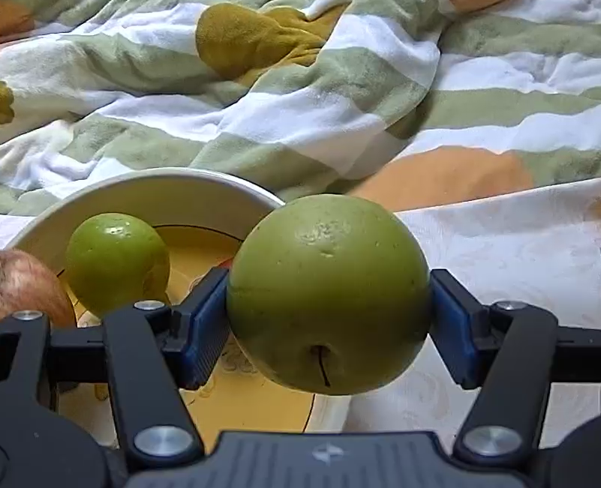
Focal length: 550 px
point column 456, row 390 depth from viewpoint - 23.2 centimeters
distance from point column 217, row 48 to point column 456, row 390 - 50.0 centimeters
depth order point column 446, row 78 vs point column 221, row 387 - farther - point column 446, row 78
